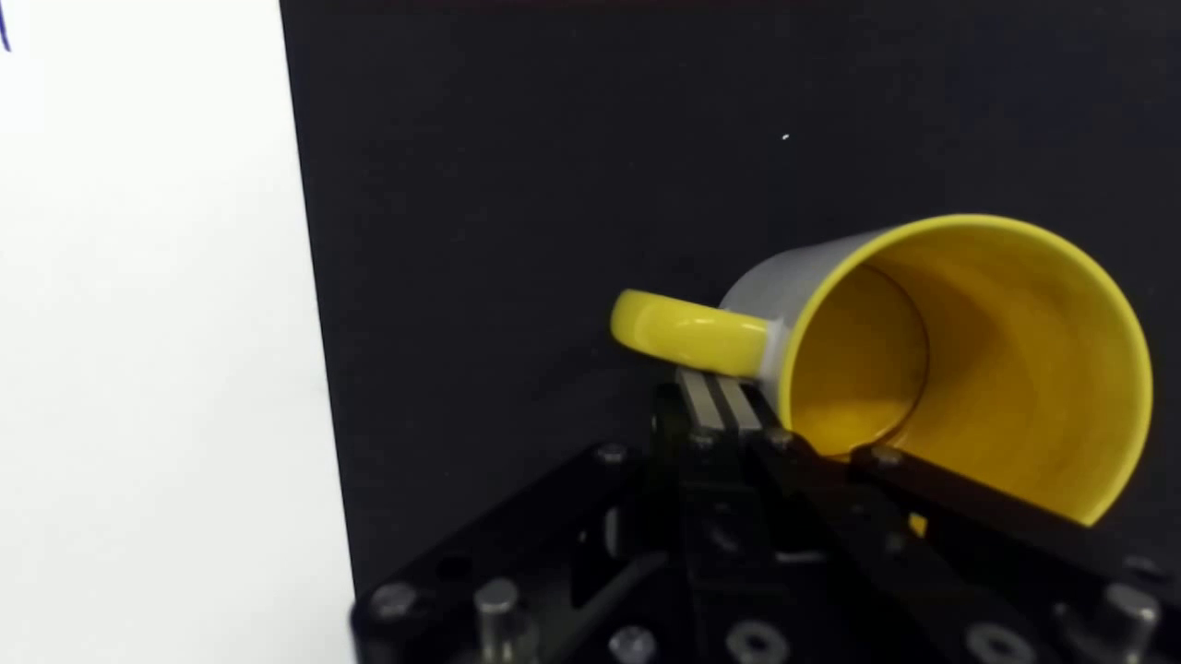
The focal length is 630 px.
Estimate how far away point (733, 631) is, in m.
0.071
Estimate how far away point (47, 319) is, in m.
0.242
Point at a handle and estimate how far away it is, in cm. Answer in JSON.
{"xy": [703, 337], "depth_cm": 15.8}
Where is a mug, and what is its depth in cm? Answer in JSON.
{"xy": [933, 337], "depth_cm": 22.6}
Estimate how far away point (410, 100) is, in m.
0.231
